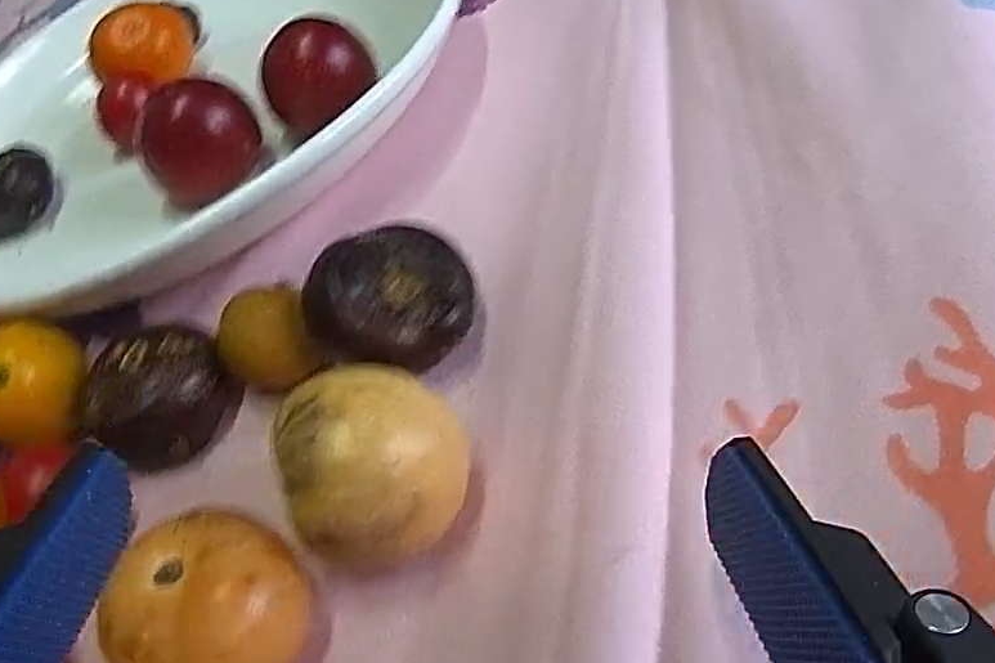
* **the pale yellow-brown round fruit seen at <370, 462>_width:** 36mm
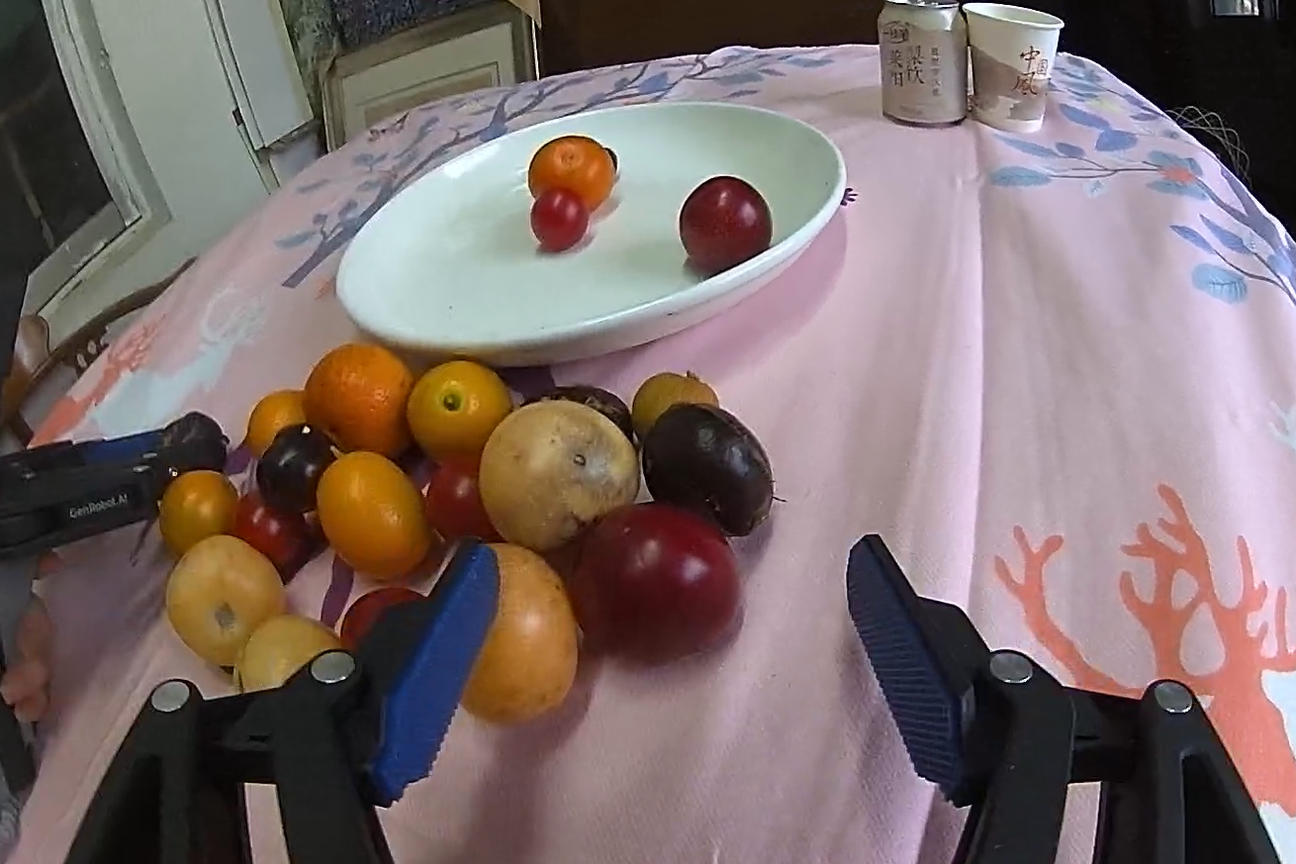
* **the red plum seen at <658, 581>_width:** 39mm
